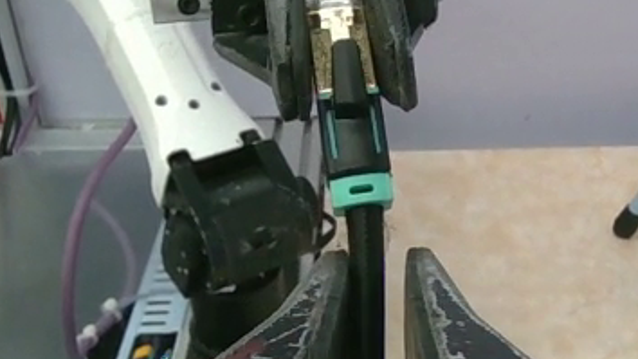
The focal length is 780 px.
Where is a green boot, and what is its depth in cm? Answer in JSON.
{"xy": [357, 192], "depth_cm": 13.5}
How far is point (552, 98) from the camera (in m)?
0.80
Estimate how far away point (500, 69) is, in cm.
78.2
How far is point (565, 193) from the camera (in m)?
0.69
